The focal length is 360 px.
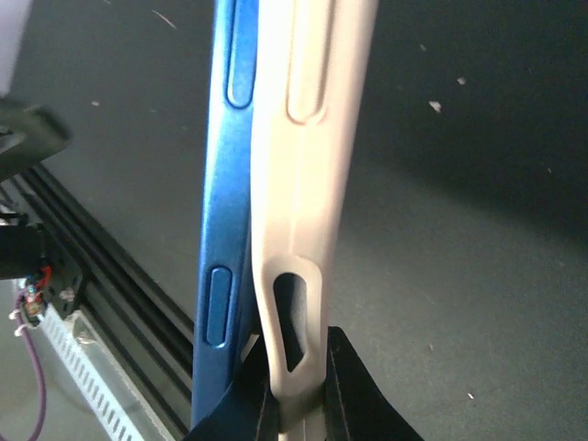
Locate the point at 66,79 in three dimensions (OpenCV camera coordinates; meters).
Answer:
(-0.275, -0.175, 0.438)

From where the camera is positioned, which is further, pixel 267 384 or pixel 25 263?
pixel 25 263

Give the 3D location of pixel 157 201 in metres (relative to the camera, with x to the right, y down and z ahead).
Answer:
(-0.123, -0.018, 0.332)

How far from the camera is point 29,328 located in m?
0.456

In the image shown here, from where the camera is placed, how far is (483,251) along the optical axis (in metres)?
0.187

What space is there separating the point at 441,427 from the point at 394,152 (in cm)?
15.6

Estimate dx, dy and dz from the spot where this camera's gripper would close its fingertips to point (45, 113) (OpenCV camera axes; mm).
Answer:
(-85, -69, 23)

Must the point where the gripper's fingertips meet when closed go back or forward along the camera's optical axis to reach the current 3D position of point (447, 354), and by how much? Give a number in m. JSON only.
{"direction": "forward", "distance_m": 0.099}

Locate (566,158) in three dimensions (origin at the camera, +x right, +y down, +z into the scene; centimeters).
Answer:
(13.2, -3.0, 17.0)

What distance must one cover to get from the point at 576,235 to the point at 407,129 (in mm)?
100

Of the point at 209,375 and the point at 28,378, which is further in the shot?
the point at 28,378

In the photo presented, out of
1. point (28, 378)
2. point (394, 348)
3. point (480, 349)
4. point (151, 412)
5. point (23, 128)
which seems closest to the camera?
point (23, 128)

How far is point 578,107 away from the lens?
0.550 ft

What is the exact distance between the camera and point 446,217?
0.198 metres

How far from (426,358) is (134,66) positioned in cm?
36.8

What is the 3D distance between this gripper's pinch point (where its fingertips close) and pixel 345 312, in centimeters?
13.8

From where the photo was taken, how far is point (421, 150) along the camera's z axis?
0.206 metres

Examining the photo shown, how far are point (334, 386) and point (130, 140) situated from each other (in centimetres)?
35.8

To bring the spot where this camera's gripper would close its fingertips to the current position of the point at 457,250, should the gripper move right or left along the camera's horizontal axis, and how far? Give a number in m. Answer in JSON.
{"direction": "right", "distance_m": 0.088}

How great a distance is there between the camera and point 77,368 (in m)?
0.395

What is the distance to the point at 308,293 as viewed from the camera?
0.051 metres

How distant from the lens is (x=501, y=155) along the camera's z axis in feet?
0.605

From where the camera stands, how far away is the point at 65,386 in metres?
0.407

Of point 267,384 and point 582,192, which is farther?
point 582,192

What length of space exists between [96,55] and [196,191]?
0.235m

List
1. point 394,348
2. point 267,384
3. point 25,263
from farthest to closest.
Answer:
point 25,263 → point 394,348 → point 267,384

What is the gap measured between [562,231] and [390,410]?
163 millimetres
